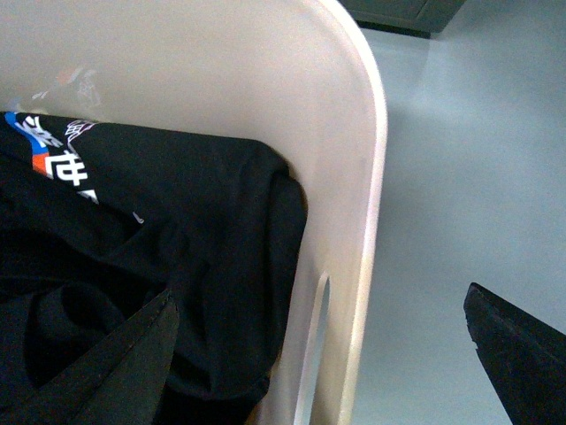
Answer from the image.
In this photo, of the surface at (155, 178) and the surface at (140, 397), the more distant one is the surface at (155, 178).
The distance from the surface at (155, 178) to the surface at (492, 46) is 35 cm.
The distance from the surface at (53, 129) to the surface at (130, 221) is 8 cm.
